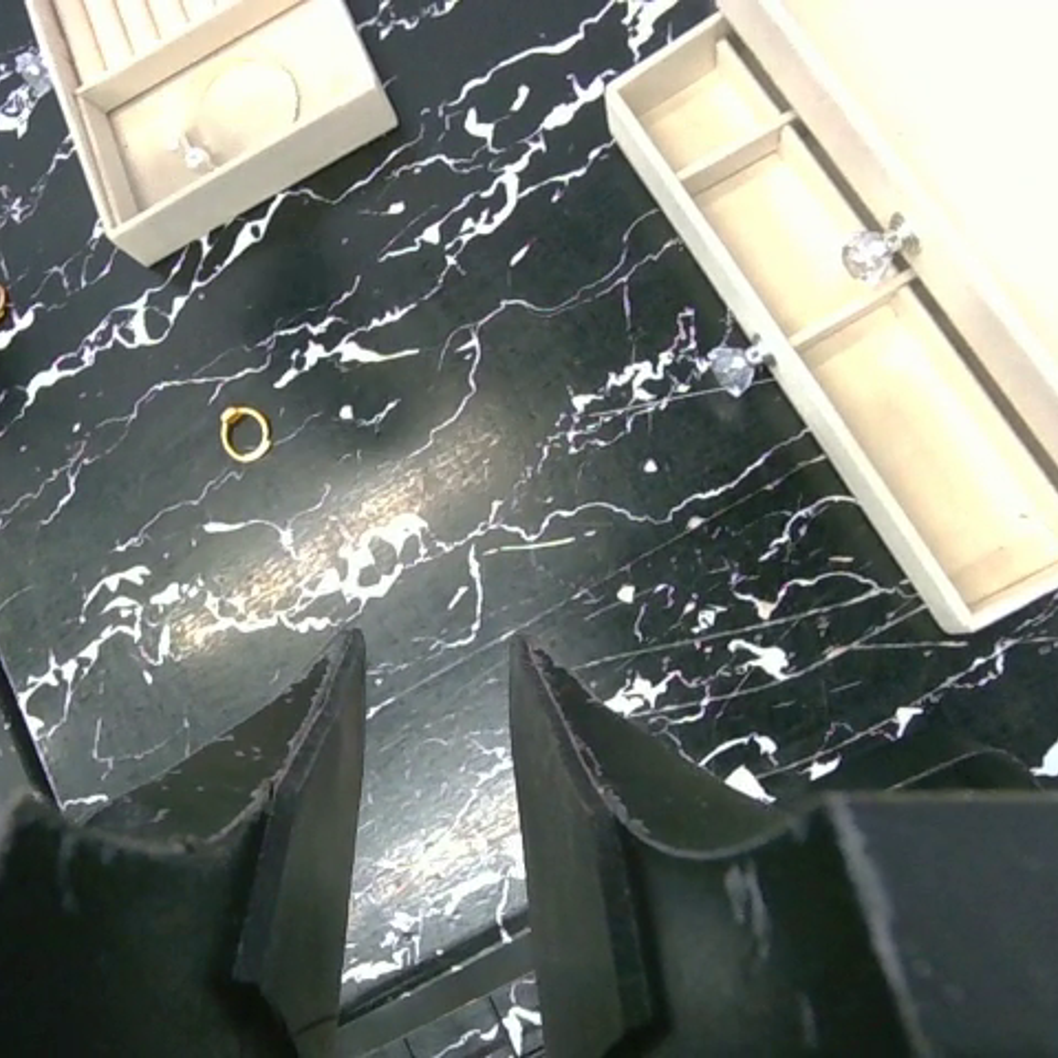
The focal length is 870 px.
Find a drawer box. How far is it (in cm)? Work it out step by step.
Location: (988, 534)
Edge pixels: (646, 62), (1037, 598)
Span in pixels = √((1037 − 646)² + (598 − 62)²) = 663 px
Actual span ≈ 22.6 cm
Distance = focal length × actual span ÷ span in pixels = 870 × 22.6 ÷ 663 = 29.7 cm
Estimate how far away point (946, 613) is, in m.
0.274
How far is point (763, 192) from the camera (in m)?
0.320
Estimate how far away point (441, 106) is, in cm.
36.8
